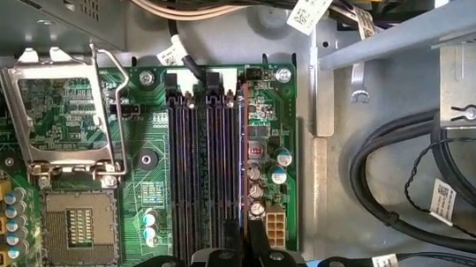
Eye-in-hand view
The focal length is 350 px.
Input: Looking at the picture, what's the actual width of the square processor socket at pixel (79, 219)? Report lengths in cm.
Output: Approximately 4.0 centimeters.
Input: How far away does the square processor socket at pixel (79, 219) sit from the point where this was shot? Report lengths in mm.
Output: Approximately 189 millimeters.
